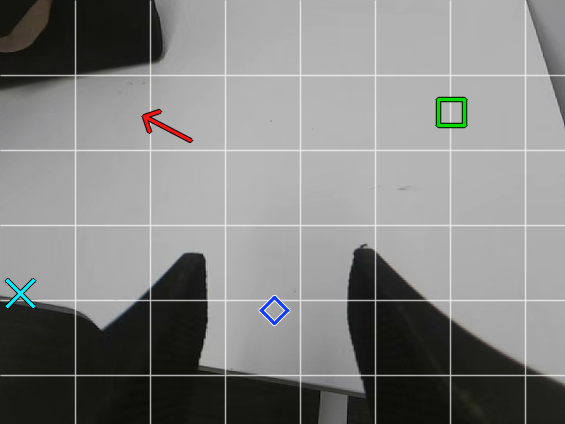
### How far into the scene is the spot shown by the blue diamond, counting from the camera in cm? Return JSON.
{"estimate_cm": 33.0}

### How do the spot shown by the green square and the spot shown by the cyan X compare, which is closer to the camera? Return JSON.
{"estimate": "spot shown by the cyan X"}

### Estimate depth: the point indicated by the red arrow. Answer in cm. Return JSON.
{"estimate_cm": 41.6}

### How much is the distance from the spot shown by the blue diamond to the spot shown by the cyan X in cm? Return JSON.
{"estimate_cm": 18.7}

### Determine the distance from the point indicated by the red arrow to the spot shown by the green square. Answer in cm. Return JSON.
{"estimate_cm": 31.0}

